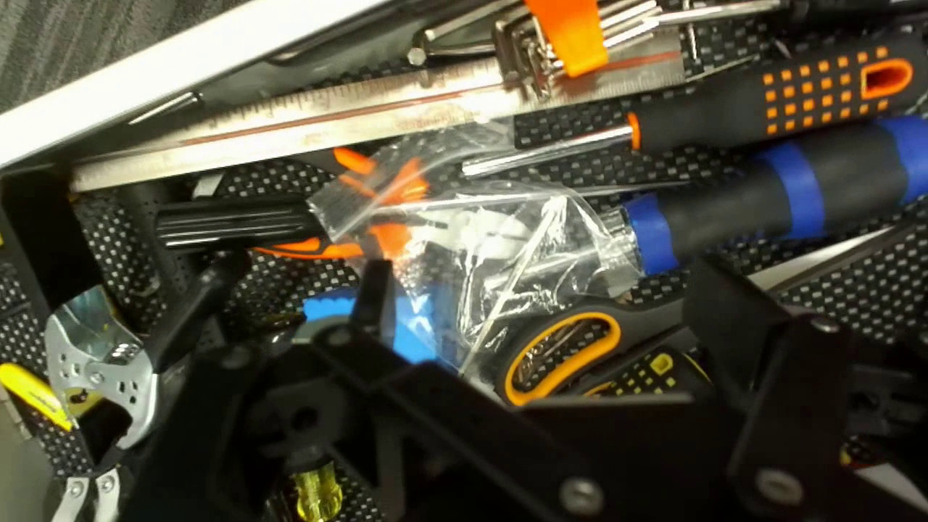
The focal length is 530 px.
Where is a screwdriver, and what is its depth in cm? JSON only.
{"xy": [836, 176], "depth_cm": 22.8}
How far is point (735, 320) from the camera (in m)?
0.136
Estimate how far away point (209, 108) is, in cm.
24.4
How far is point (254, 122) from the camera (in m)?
0.253
